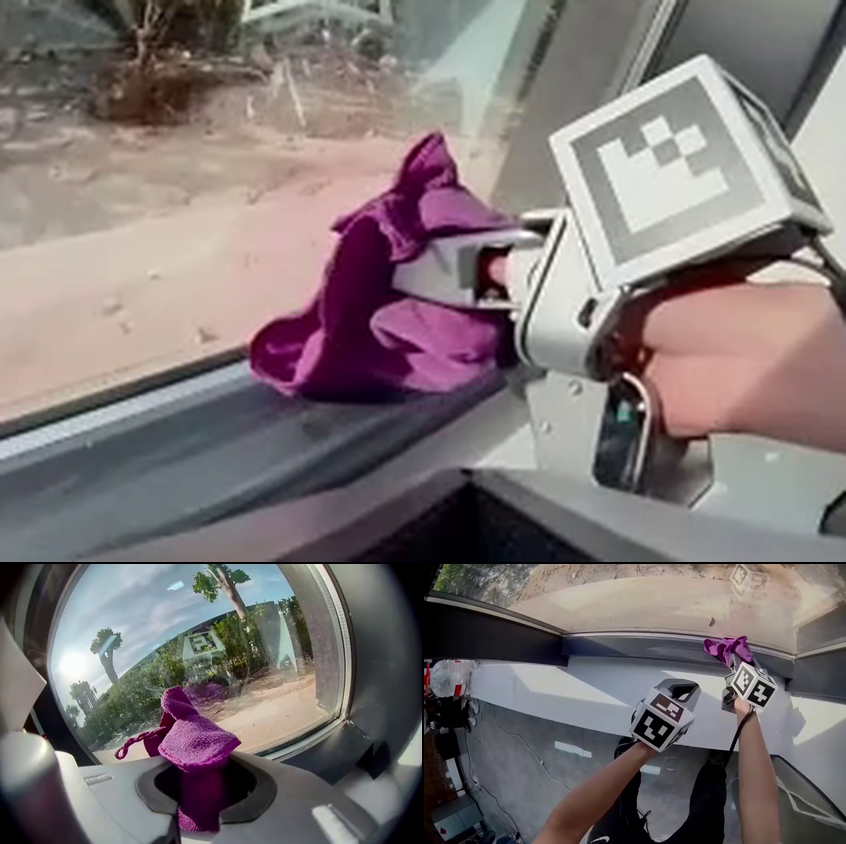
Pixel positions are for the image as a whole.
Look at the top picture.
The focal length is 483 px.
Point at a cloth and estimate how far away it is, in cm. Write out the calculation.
Position in the image: (377, 316)
Endpoints: (334, 243), (468, 380)
Size in pixels = sqrt((468 - 334)^2 + (380 - 243)^2) = 192 px
Real size ≈ 10.3 cm
Depth = focal length * real size / size in pixels = 483 * 10.3 / 192 = 25.9 cm
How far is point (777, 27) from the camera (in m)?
0.319
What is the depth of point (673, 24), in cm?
36.3
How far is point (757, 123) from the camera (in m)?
0.147
